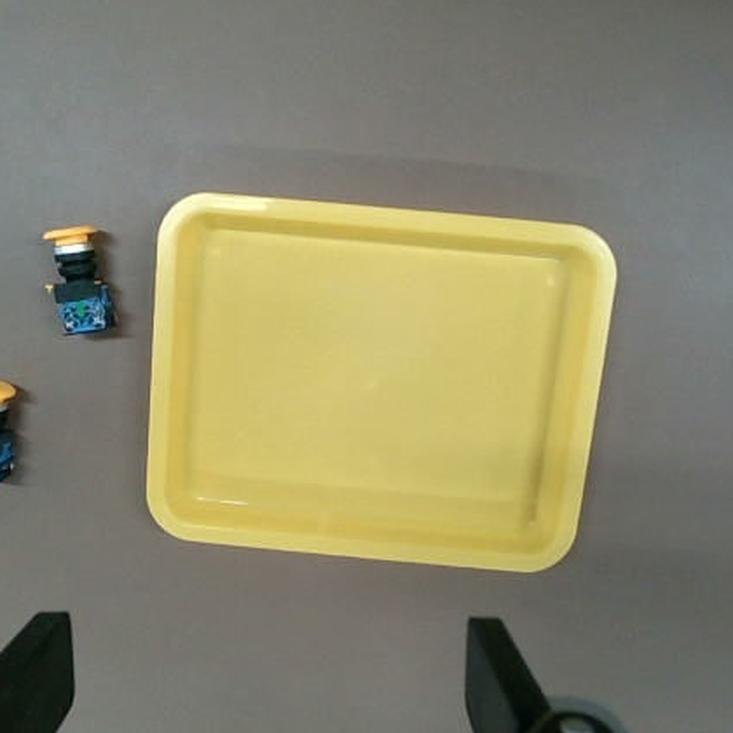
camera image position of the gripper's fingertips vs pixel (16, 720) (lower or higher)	higher
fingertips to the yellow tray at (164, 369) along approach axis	35.2 cm
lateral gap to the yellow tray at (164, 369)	left: 10.4 cm
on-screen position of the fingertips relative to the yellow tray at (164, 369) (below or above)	below
